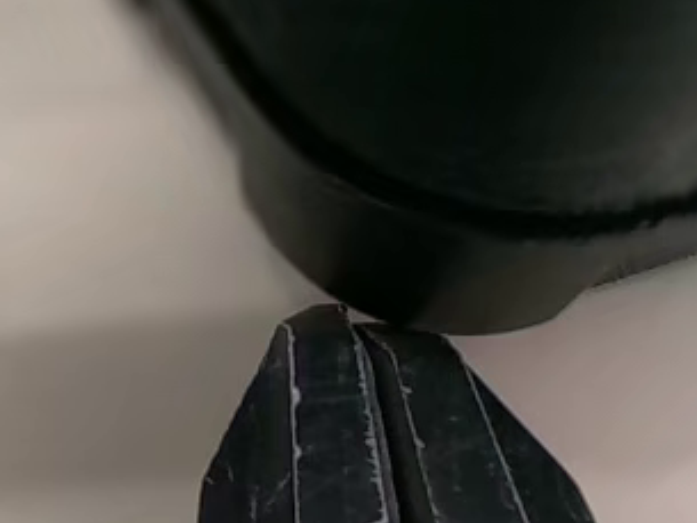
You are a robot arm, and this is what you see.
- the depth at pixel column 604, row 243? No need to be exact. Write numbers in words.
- eighty-one millimetres
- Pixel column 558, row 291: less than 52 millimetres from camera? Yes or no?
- no
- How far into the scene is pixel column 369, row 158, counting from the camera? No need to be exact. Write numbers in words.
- seventy-two millimetres
